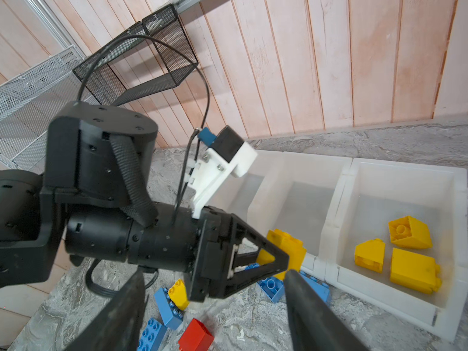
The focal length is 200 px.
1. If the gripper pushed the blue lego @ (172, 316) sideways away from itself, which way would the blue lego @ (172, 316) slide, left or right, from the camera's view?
Left.
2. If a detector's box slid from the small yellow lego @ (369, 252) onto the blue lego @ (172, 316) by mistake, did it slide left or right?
Left.
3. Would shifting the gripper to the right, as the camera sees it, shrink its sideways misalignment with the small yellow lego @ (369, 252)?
Yes.
